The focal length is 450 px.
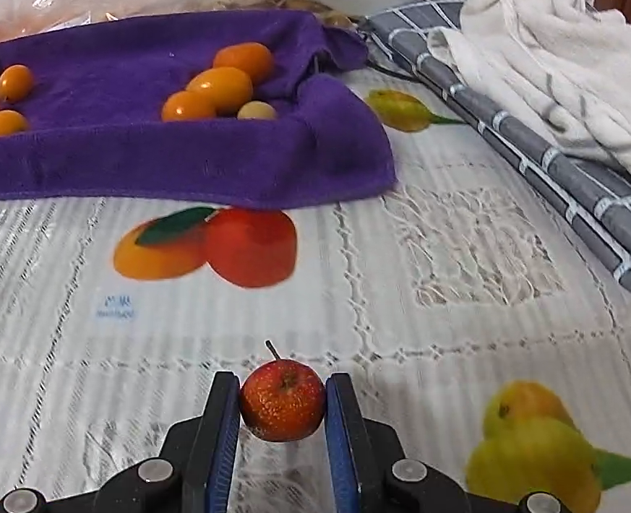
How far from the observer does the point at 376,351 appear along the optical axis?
0.16 meters

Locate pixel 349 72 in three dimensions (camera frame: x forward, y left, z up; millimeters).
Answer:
(337, -29, 148)

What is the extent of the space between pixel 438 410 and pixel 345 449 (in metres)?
0.07

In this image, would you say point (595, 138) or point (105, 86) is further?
point (105, 86)

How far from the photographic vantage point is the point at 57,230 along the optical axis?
0.20 m

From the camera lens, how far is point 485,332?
16.9cm

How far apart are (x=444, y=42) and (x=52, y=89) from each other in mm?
315

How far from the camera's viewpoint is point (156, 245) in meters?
0.19

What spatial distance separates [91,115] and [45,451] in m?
0.23

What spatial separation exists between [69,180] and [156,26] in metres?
0.21

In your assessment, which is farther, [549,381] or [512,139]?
[512,139]

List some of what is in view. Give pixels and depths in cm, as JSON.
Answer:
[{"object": "folded grey checked cloth", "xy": [598, 187], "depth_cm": 20.3}, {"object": "white striped towel", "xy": [584, 71], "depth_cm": 22.0}]

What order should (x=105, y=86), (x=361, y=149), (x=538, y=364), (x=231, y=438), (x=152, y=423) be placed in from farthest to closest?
(x=105, y=86) > (x=361, y=149) > (x=538, y=364) > (x=152, y=423) > (x=231, y=438)

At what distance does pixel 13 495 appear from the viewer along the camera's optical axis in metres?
0.06

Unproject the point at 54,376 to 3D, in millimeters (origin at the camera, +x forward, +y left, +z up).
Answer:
(144, 99, -46)

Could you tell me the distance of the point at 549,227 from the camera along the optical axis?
0.21 metres

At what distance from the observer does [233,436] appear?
0.324 ft

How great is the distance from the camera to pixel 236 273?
7.27 inches
